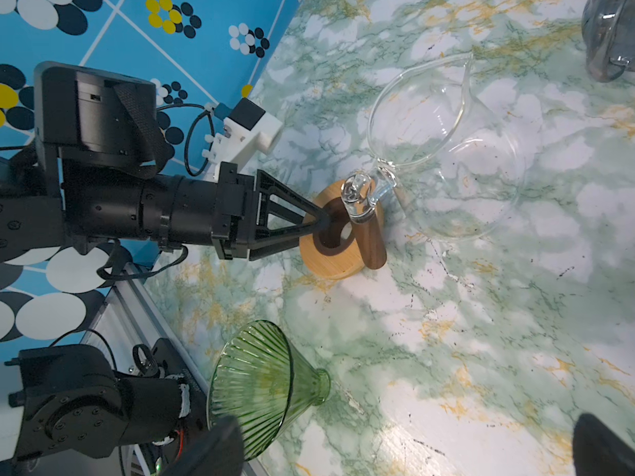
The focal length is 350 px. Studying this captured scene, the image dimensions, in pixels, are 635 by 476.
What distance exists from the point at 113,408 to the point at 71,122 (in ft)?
0.815

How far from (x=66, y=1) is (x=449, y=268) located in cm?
59.4

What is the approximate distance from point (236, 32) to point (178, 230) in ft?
1.532

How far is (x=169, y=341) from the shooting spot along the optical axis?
0.536 m

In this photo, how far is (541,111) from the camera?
267 millimetres

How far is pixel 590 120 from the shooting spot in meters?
0.236

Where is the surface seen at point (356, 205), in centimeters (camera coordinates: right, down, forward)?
(2.9, -2.2, 24.1)

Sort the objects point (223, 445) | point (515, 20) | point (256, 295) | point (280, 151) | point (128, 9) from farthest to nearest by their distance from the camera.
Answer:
point (128, 9) → point (280, 151) → point (256, 295) → point (515, 20) → point (223, 445)

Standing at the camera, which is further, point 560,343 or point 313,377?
point 313,377

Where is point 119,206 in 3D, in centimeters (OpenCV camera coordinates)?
(-15.3, -2.4, 33.1)

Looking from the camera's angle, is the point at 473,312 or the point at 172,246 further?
the point at 172,246

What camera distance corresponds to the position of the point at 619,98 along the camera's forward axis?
0.738 ft

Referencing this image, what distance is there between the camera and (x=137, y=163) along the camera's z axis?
1.065ft

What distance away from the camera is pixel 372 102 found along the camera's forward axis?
419mm

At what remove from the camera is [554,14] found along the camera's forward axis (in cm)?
28.5

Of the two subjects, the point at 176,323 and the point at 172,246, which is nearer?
the point at 172,246

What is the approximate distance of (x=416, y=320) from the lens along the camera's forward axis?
293 millimetres

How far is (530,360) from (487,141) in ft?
0.608

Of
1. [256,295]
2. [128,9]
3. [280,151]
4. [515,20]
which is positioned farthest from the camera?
[128,9]

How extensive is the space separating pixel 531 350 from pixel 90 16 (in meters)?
0.671

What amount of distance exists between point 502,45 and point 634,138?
0.162 meters

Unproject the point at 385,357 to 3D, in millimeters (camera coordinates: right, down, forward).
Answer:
(63, 101, 304)

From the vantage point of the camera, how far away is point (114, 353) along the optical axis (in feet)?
2.062
